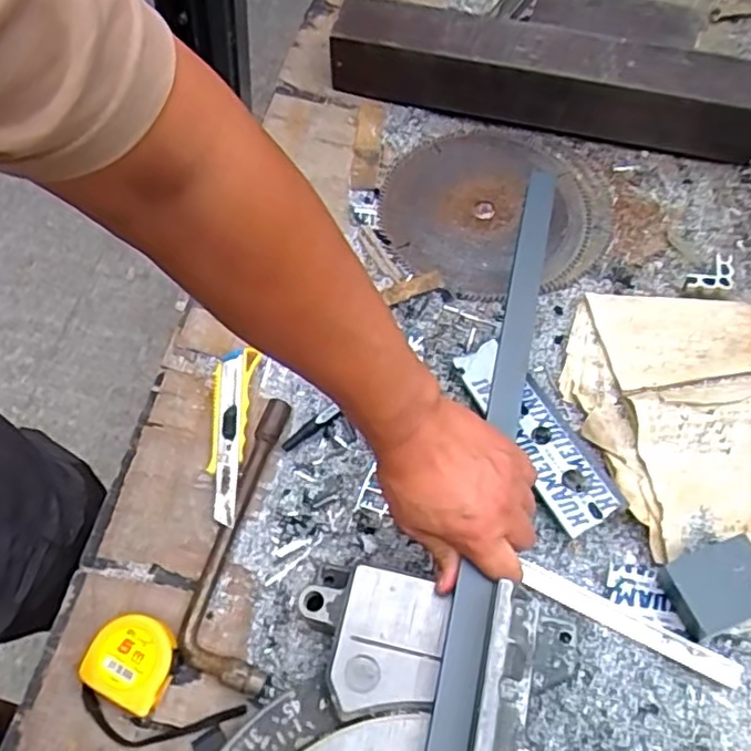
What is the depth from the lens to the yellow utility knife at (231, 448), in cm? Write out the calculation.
Edges: (247, 348), (217, 524)
Real span across the view ≈ 17.2 cm
Span in the image = √((247 − 217)² + (524 − 348)²) = 179 px
Focal length ≈ 700 px
Distance = focal length × real span ÷ span in the image = 700 × 17.2 ÷ 179 = 67.3 cm
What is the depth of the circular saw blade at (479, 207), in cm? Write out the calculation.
Edges: (378, 214), (610, 214)
Real span across the view ≈ 27.5 cm
Span in the image = 610 − 378 = 232 px
Distance = focal length × real span ÷ span in the image = 700 × 27.5 ÷ 232 = 83.0 cm
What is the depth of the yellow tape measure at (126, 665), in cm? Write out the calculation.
Edges: (156, 619), (107, 700)
Real span across the view ≈ 7.8 cm
Span in the image = √((156 − 107)² + (700 − 619)²) = 95 px
Distance = focal length × real span ÷ span in the image = 700 × 7.8 ÷ 95 = 57.5 cm
